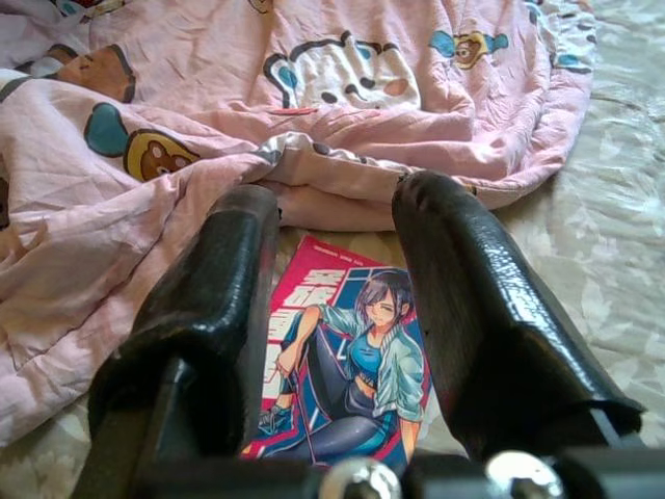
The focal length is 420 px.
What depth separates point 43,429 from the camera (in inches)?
11.93

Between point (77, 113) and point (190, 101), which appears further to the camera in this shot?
point (190, 101)

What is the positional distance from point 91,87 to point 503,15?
54.6 cm

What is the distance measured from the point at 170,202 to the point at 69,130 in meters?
0.111

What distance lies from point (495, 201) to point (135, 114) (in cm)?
33.2

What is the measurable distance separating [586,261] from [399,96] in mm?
260

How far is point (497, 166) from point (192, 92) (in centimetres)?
33.5

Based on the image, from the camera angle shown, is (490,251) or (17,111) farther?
(17,111)

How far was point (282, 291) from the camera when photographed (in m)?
0.350

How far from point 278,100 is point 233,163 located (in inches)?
6.74

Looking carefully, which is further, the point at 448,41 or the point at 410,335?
the point at 448,41

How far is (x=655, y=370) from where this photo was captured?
0.337 m

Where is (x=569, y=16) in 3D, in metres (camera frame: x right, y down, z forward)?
(0.352, -0.335, 0.610)

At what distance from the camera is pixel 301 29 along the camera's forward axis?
0.531 meters

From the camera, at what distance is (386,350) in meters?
0.326

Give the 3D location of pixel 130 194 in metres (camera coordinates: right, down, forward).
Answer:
(-0.153, -0.038, 0.321)

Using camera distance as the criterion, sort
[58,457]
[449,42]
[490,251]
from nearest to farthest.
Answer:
[490,251] < [58,457] < [449,42]

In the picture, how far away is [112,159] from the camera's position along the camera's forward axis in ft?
1.191

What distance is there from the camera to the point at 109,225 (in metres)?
0.307

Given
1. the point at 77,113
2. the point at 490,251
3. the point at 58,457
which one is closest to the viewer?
the point at 490,251

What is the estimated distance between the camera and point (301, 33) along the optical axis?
52.8 cm

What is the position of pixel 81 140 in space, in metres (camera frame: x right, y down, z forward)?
(-0.207, -0.087, 0.349)

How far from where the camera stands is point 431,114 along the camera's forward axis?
0.407 m
